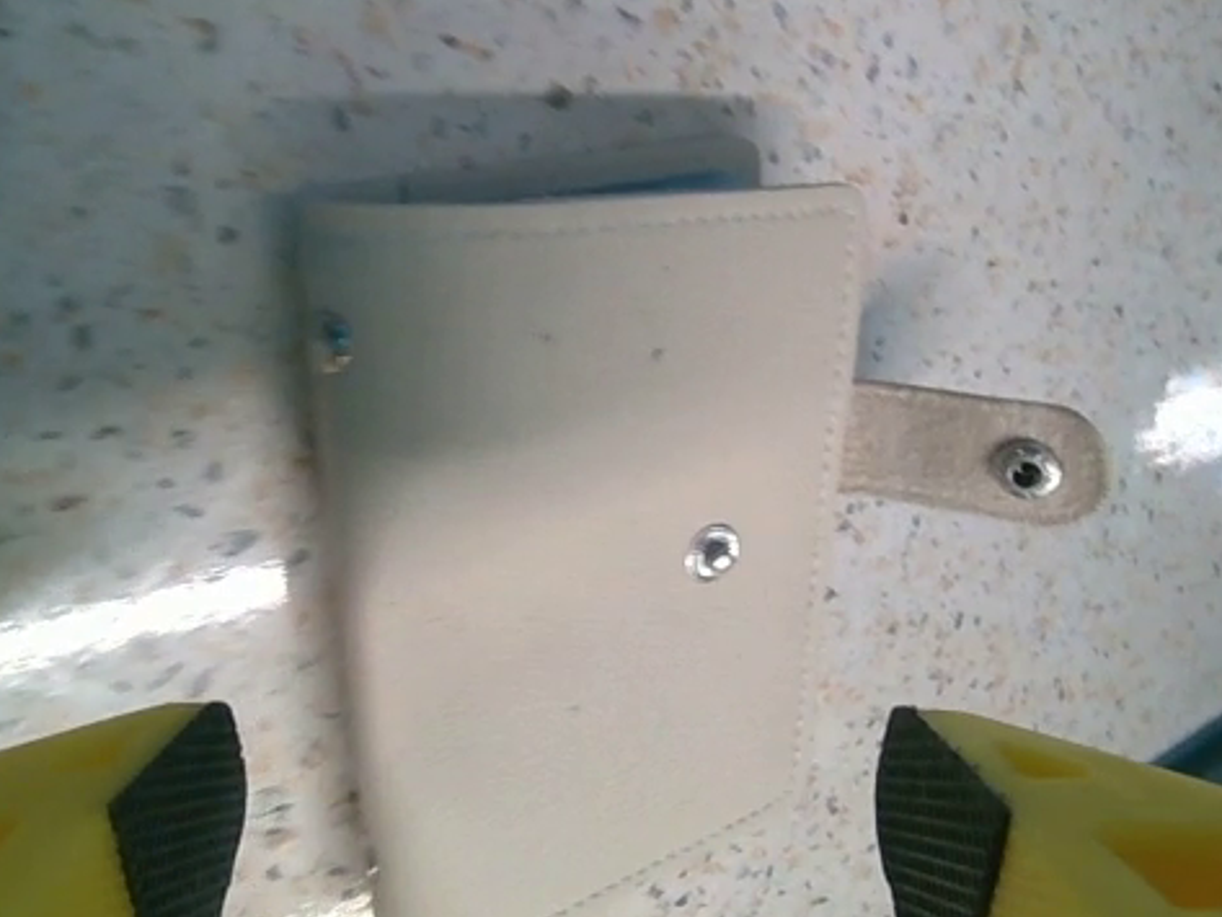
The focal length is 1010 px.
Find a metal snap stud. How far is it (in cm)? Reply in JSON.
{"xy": [1024, 466], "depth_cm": 15.8}
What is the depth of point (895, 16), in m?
0.166
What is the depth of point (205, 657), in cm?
12.5
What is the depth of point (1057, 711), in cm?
25.9
